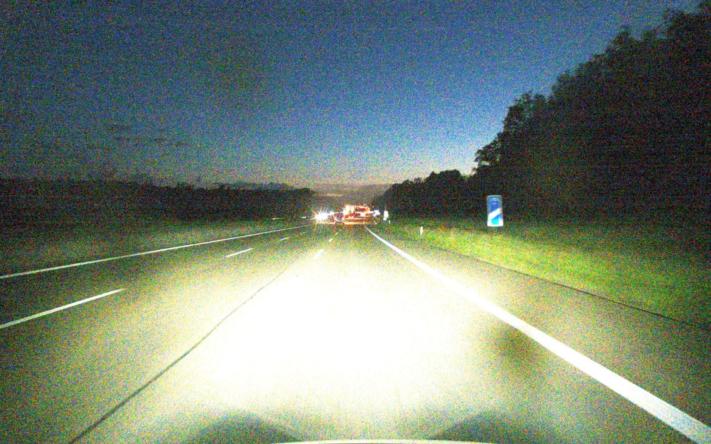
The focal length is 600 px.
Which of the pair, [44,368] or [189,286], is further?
[189,286]

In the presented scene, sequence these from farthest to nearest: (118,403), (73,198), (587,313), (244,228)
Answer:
(73,198)
(244,228)
(587,313)
(118,403)

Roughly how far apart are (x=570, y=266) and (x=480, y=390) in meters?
12.9

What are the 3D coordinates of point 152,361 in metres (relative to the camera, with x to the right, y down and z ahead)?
(-2.21, 1.44, 6.32)

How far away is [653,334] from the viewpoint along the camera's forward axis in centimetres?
836

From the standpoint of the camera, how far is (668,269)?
13.0 m

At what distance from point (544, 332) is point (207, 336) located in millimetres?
4638

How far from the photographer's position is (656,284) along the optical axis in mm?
12587

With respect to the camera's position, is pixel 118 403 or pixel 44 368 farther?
pixel 44 368

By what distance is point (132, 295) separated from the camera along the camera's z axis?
11.7 metres

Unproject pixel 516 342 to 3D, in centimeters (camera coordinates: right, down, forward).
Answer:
(201, 152, 772)

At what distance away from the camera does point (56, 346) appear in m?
7.09

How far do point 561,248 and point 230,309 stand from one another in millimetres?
13760

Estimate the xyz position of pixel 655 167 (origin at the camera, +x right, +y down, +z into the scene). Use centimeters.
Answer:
(1520, -252, 3094)

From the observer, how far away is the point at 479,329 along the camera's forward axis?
8520 millimetres

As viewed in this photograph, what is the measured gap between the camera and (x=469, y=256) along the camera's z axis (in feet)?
85.4

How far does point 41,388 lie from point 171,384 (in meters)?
1.10

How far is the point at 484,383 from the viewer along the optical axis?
565cm

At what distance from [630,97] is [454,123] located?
32.9m

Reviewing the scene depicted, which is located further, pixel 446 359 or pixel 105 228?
pixel 105 228

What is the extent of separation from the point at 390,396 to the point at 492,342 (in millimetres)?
2787

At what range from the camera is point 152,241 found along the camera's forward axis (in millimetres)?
29405

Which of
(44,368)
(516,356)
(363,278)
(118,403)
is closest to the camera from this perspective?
(118,403)
